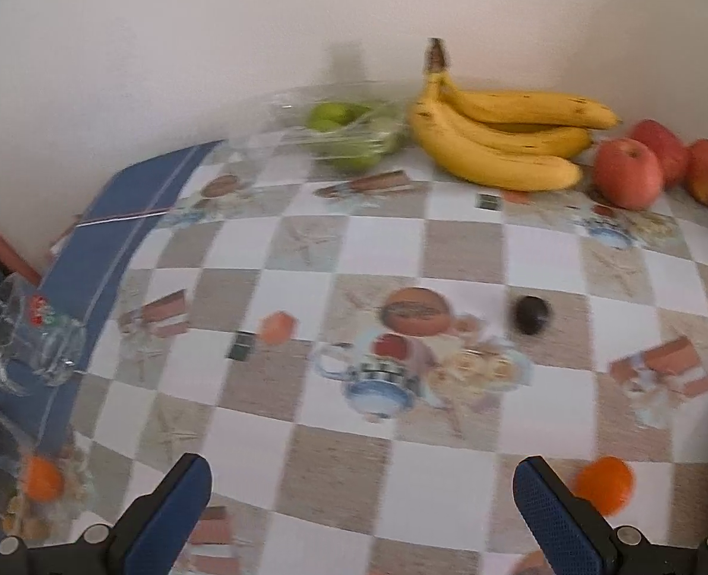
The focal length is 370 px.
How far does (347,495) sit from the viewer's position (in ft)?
0.63

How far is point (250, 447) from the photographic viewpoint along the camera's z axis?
0.729ft

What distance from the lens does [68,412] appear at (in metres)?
0.27

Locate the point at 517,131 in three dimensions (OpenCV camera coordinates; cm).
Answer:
(16.6, -16.9, 33.0)

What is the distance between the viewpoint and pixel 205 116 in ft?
1.57

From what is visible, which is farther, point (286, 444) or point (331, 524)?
point (286, 444)

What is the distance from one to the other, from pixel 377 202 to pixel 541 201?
152 millimetres

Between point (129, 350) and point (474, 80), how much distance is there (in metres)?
0.47

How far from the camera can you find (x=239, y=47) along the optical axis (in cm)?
38.6

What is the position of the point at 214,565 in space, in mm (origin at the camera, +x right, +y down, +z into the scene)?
(-95, 178, 175)

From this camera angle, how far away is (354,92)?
0.40m

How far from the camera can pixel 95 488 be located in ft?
0.72

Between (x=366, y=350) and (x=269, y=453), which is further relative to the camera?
(x=366, y=350)

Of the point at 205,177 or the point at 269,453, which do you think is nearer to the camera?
the point at 269,453

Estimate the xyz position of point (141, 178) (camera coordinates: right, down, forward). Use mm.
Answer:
(-344, -194, 511)

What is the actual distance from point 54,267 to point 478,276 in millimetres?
601

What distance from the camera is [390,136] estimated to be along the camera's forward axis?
0.33m

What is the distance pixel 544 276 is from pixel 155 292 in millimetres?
350

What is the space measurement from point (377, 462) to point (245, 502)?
9.2 centimetres

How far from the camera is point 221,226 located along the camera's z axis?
0.35 m

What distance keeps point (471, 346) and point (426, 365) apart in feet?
0.11

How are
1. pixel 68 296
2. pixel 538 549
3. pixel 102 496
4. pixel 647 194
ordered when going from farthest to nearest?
pixel 68 296, pixel 647 194, pixel 102 496, pixel 538 549

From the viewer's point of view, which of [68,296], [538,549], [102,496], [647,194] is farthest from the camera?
[68,296]
